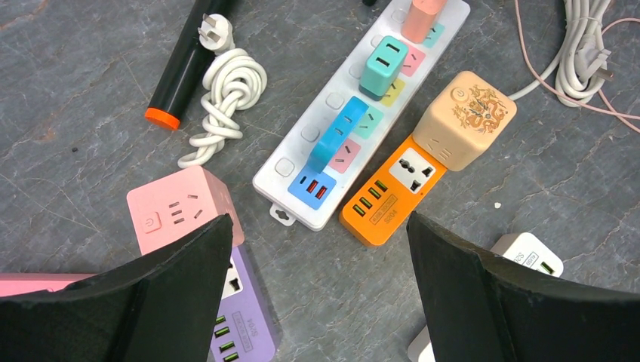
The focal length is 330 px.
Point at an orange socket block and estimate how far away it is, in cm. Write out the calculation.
Pixel: (376, 210)
Opposite edges: (354, 235), (429, 154)
Span in pixels = √((429 − 354)² + (235 − 154)²) = 110 px
True span ≈ 10.4 cm
Depth = focal length × true span ÷ span in pixels = 330 × 10.4 ÷ 110 = 31.2 cm
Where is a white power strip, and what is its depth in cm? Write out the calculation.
Pixel: (276, 175)
Opposite edges: (328, 82), (392, 125)
Span in pixels = √((392 − 328)² + (125 − 82)²) = 77 px
True span ≈ 7.8 cm
Depth = focal length × true span ÷ span in pixels = 330 × 7.8 ÷ 77 = 33.4 cm
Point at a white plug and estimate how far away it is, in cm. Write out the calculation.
Pixel: (214, 30)
Opposite edges: (199, 36), (231, 31)
Span in pixels = √((231 − 199)² + (36 − 31)²) = 32 px
True span ≈ 3.1 cm
Depth = focal length × true span ÷ span in pixels = 330 × 3.1 ÷ 32 = 32.0 cm
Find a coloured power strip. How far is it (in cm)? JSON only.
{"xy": [245, 335], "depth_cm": 27.0}
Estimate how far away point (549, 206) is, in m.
0.337
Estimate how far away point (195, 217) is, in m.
0.231
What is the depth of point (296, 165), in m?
0.309
